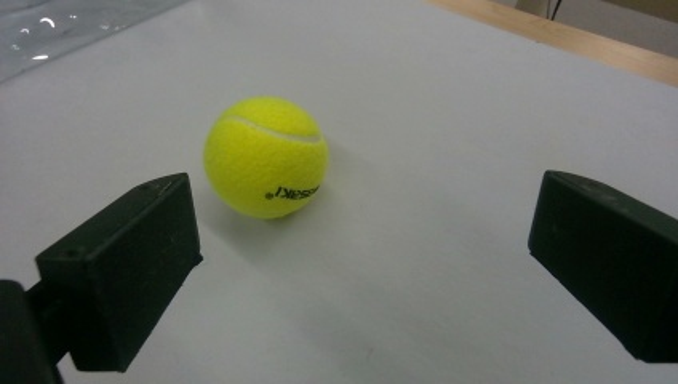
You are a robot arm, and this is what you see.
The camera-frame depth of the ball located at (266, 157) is 17 cm.
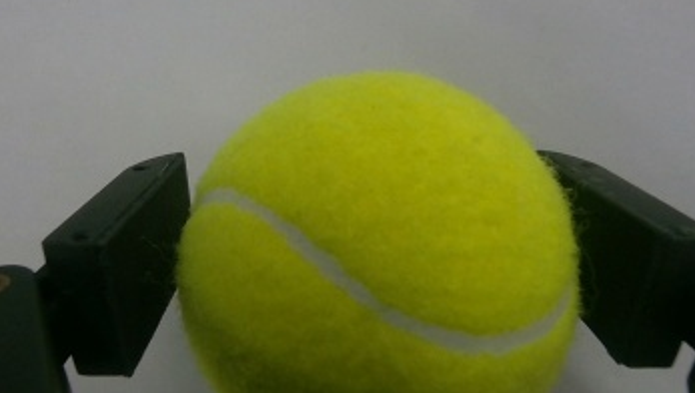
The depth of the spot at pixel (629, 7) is 13 cm.
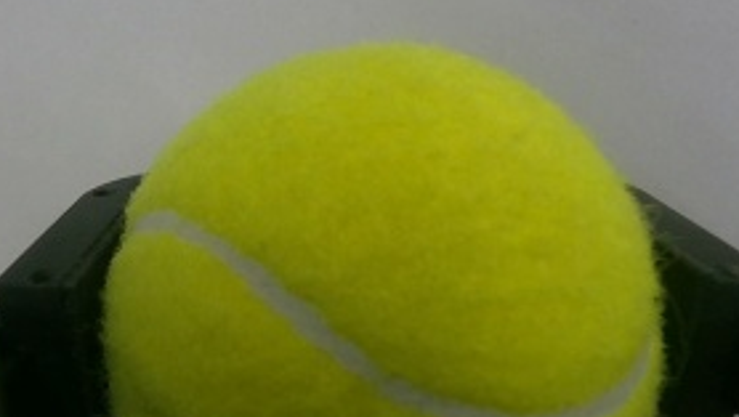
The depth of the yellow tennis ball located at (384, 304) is 6 cm.
